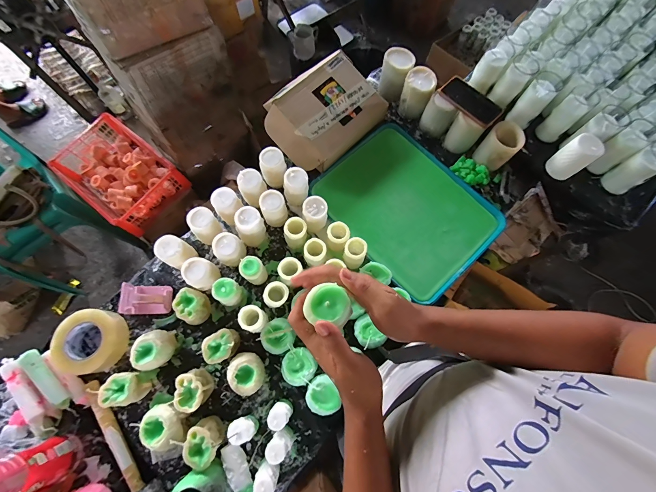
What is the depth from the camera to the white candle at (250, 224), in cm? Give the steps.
Opposite edges: (250, 206), (250, 247)
True size across the view: about 9.9 cm
Apparent size = 247 - 206 = 41 px
Focal length: about 300 px
Distance from the camera = focal length * true size / apparent size = 300 * 9.9 / 41 = 72.4 cm
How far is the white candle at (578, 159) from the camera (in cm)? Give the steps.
Opposite edges: (548, 174), (599, 138)
True size across the view: about 15.8 cm
Apparent size = sqrt((599 - 548)^2 + (174 - 138)^2) = 62 px
Distance from the camera = focal length * true size / apparent size = 300 * 15.8 / 62 = 76.5 cm
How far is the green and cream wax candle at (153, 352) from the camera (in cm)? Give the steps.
Opposite edges: (131, 347), (177, 347)
True size across the view: about 10.1 cm
Apparent size = 177 - 131 = 46 px
Distance from the camera = focal length * true size / apparent size = 300 * 10.1 / 46 = 65.9 cm
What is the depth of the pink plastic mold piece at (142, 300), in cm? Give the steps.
Opposite edges: (119, 297), (172, 302)
True size across the view: about 12.0 cm
Apparent size = sqrt((172 - 119)^2 + (302 - 297)^2) = 53 px
Distance from the camera = focal length * true size / apparent size = 300 * 12.0 / 53 = 67.9 cm
